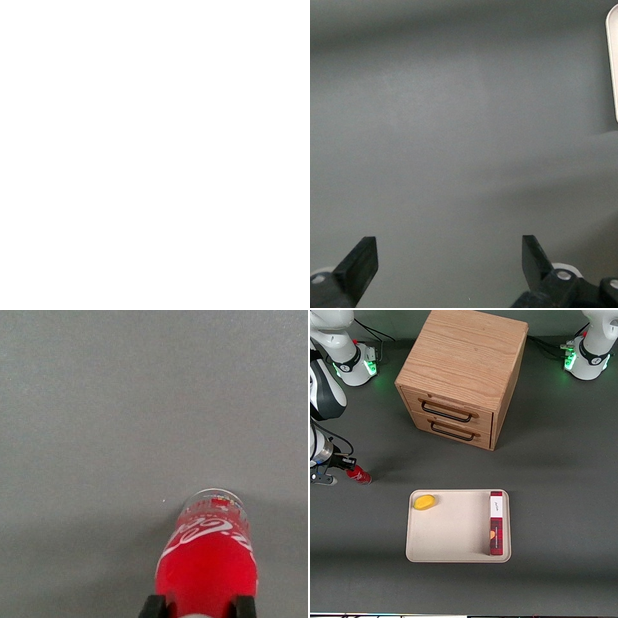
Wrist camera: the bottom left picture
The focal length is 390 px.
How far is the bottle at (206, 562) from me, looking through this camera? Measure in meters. 0.158 metres
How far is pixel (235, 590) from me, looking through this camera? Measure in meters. 0.147 metres
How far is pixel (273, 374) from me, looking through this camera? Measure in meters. 0.265 metres
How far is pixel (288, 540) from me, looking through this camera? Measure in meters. 0.279 metres
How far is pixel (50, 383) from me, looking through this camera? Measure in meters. 0.290 metres
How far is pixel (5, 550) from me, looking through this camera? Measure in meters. 0.314 metres
